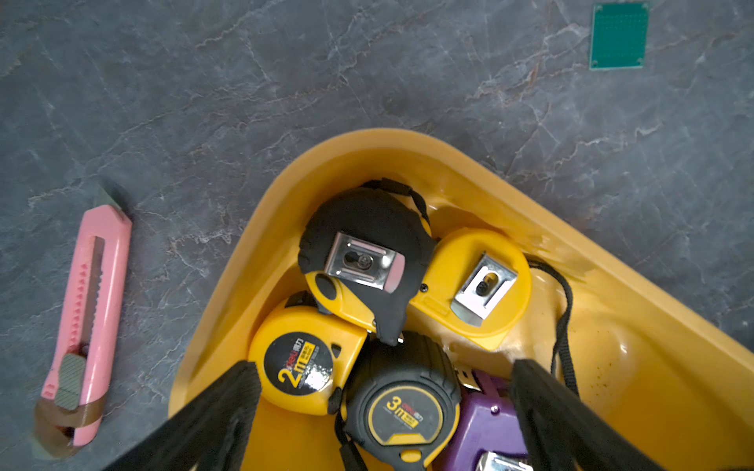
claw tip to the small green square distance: 205 mm
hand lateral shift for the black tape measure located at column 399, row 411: Right 10 mm
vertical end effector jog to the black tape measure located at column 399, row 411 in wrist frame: Down 50 mm
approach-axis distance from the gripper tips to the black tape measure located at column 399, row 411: 19 mm
